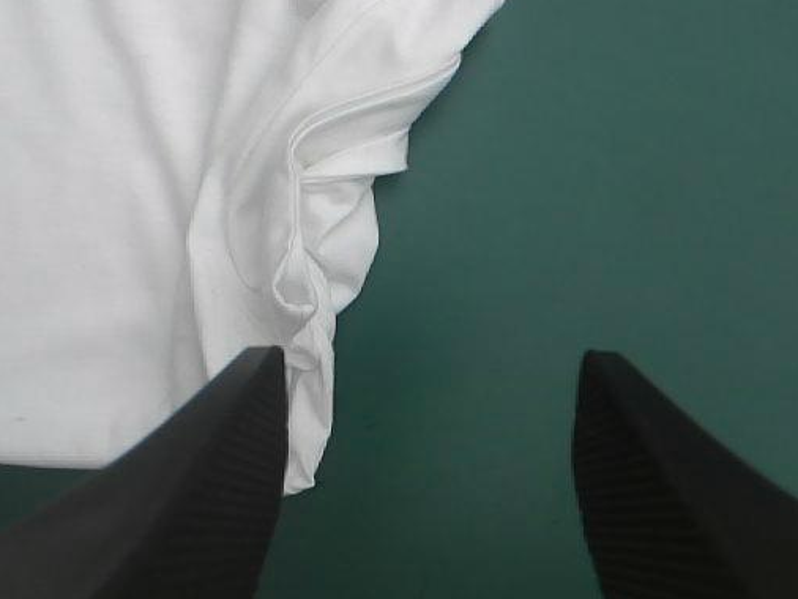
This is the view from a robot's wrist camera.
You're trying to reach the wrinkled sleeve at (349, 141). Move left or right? left
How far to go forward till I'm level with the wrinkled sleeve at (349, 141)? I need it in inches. 8
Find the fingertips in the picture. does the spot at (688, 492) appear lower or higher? lower
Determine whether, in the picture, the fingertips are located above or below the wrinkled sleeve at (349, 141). below
